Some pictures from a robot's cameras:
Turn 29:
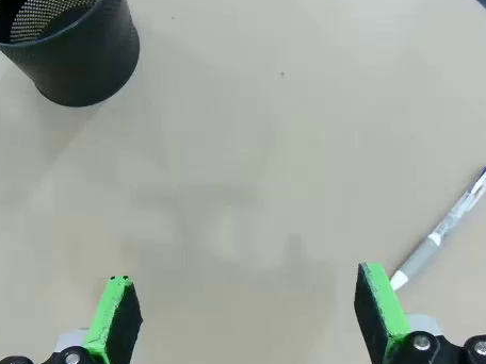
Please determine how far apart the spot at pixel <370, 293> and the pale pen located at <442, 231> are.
Around 18.7 cm.
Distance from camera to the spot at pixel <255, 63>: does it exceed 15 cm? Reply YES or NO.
YES
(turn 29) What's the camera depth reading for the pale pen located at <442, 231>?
Roughly 26.7 cm.
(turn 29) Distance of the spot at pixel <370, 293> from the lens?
The spot at pixel <370, 293> sits about 11.7 cm away.
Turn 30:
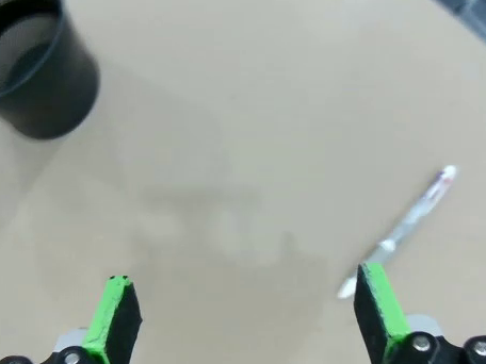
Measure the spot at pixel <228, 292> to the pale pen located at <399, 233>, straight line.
About 14.2 cm apart.
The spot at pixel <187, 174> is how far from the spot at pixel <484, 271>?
~27.5 cm
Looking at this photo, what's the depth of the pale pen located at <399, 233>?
Roughly 28.9 cm from the viewpoint.
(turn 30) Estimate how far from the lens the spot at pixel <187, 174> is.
Roughly 27.1 cm.
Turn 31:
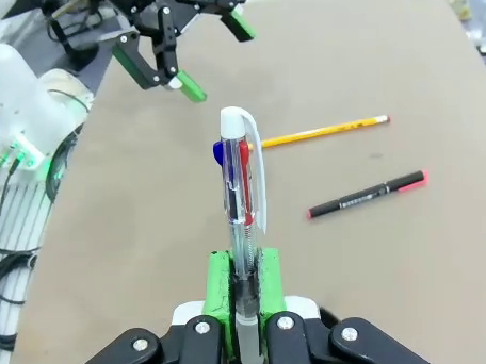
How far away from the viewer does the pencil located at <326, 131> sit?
Depth: 43.4 cm.
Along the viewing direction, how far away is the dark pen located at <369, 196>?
37.2 cm or so.
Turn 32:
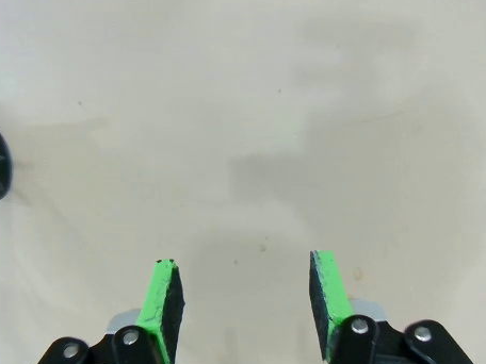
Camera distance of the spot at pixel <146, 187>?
Around 30.8 cm.
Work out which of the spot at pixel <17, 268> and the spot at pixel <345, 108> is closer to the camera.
The spot at pixel <345, 108>, by the look of it.
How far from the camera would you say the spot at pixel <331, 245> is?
Depth: 28.9 cm.
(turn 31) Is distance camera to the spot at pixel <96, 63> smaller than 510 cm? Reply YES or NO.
YES
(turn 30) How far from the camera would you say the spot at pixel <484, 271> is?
Roughly 29.9 cm.
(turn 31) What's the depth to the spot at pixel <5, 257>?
About 60.6 cm.
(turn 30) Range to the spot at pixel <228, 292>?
Roughly 26.6 cm from the viewpoint.
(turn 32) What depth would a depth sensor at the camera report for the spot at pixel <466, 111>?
Somewhere near 24.5 cm.
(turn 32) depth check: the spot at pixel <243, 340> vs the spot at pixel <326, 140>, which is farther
That would be the spot at pixel <243, 340>.
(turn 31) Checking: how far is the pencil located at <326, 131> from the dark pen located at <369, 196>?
Approximately 10.0 cm.
